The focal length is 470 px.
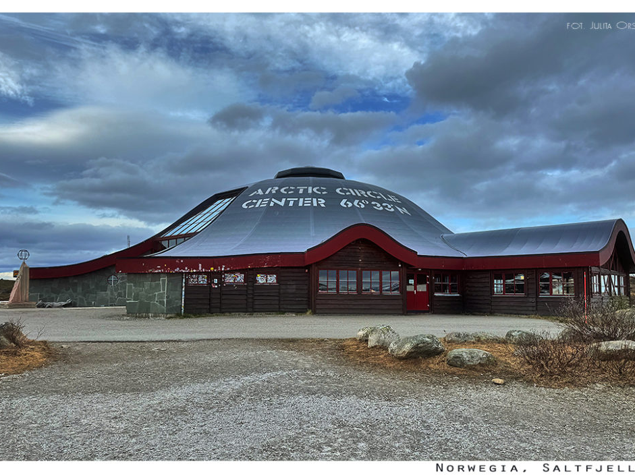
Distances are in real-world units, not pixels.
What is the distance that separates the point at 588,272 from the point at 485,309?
5194mm

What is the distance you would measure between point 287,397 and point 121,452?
8.31 feet

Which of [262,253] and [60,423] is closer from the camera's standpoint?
[60,423]

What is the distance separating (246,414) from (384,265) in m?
18.0

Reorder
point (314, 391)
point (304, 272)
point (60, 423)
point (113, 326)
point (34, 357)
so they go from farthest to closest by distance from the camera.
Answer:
point (304, 272)
point (113, 326)
point (34, 357)
point (314, 391)
point (60, 423)

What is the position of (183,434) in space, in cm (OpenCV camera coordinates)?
(-153, 224, 530)

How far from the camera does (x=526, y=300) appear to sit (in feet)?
77.1

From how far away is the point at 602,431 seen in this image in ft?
17.9

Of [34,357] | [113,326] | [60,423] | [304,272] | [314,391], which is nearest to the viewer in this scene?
[60,423]

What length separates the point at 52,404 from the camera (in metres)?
6.54

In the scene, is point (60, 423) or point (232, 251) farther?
point (232, 251)

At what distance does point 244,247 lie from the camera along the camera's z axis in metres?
25.9

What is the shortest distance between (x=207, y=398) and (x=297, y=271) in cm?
1626

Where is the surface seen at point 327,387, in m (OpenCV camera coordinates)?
(0.16, 2.38, 7.41)

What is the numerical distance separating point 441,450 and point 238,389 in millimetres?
3474

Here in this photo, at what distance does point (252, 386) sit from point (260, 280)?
616 inches

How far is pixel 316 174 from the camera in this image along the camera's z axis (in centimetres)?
3775

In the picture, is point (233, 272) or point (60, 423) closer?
point (60, 423)

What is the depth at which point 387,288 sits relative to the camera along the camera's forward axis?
76.9 ft

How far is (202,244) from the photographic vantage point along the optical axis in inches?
1091

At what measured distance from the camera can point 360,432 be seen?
211 inches

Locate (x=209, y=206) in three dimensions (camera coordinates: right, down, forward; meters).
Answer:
(-8.27, -2.40, 35.66)

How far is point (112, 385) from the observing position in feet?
24.8
